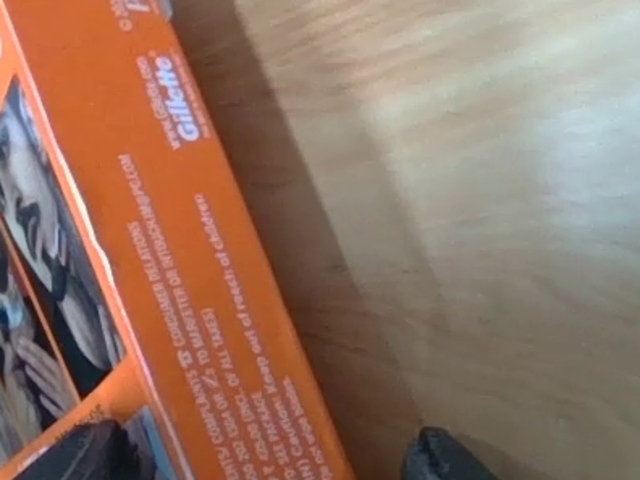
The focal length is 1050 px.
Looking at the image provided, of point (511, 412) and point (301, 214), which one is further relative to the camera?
point (301, 214)

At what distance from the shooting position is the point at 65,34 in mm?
139

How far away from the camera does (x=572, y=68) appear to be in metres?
0.12

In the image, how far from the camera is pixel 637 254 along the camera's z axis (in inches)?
4.72

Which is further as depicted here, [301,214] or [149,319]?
[301,214]

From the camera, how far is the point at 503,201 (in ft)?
0.43

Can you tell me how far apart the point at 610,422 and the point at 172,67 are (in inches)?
2.91

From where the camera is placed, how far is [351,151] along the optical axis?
14.7 cm

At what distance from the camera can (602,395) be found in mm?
127

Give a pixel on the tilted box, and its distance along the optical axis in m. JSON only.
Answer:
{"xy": [86, 173], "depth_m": 0.134}

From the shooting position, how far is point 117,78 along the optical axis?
0.460 ft

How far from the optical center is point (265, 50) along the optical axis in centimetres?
15.5

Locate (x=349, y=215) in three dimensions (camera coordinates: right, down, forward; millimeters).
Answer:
(4, -3, 150)

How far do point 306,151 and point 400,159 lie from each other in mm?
17

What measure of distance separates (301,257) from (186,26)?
0.135 feet

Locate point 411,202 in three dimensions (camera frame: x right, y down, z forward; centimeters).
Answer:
(1.2, -0.5, 14.2)

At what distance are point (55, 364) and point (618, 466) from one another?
8.1 cm

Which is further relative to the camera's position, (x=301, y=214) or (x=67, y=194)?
(x=301, y=214)
